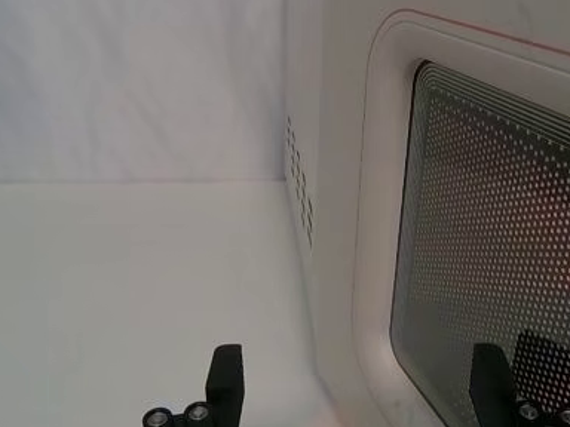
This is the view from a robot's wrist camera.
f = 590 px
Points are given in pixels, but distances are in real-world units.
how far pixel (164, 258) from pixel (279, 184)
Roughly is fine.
About 16 cm.
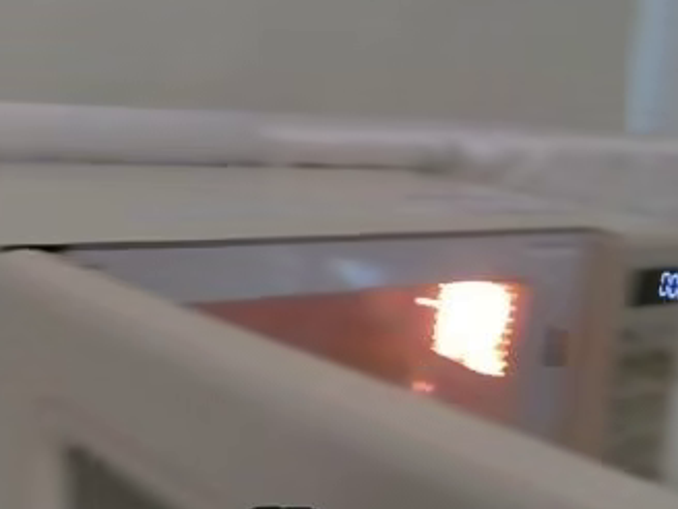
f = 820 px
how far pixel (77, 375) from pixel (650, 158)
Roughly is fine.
About 81 cm.
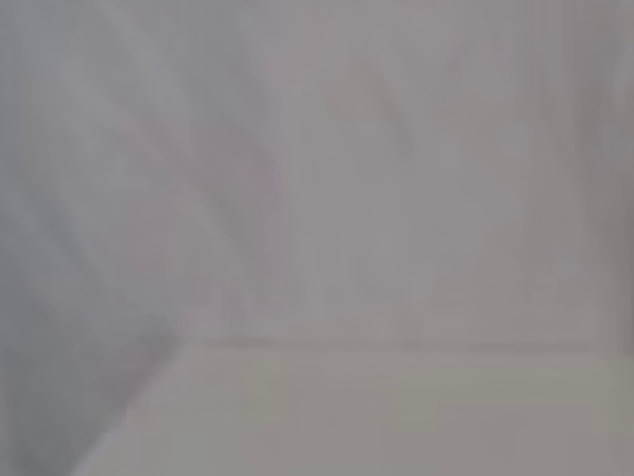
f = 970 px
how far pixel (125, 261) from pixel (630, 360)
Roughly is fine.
About 30 cm.
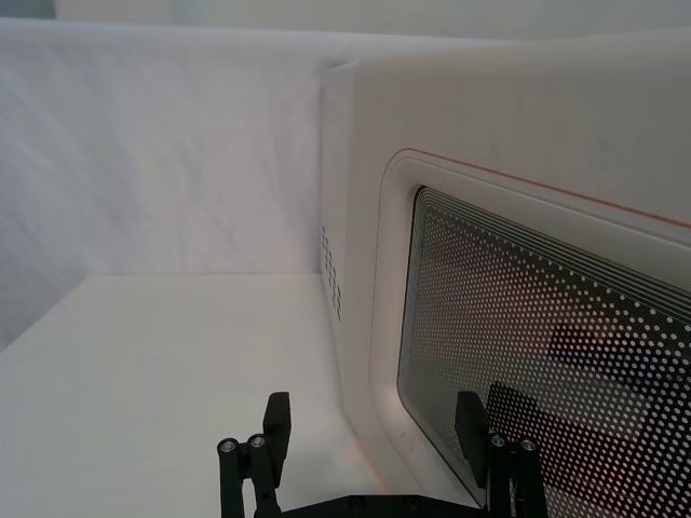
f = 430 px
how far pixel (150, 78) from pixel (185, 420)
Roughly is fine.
About 36 cm.
